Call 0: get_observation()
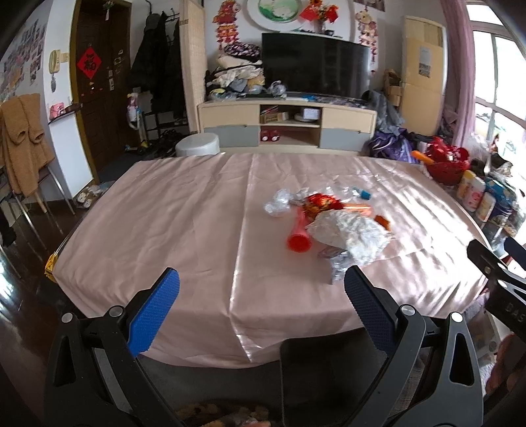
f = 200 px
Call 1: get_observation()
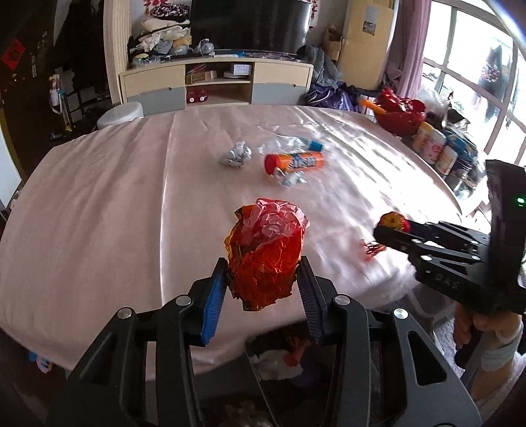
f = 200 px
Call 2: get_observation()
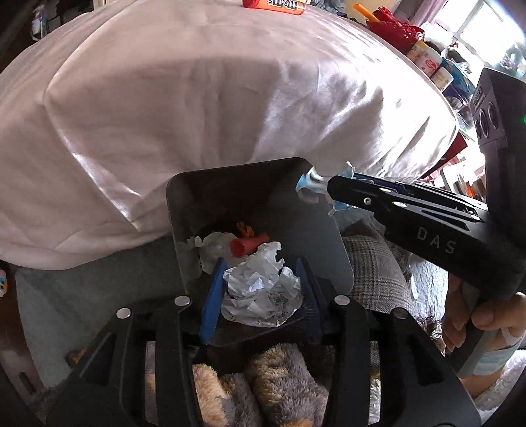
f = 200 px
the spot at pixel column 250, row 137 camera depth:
182mm
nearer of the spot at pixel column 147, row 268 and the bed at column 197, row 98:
the bed at column 197, row 98
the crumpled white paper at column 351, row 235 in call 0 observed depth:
261mm
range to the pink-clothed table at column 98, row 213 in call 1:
210mm
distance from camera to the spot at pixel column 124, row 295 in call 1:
151mm
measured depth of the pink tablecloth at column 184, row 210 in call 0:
390mm
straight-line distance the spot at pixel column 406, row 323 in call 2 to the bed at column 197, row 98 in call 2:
167mm
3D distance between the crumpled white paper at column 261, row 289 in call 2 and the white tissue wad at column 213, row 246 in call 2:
299mm
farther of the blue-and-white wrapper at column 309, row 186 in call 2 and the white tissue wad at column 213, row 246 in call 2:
the white tissue wad
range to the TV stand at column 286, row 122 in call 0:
1571mm
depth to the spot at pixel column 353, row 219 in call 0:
287mm
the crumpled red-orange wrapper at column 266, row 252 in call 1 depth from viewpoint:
106mm
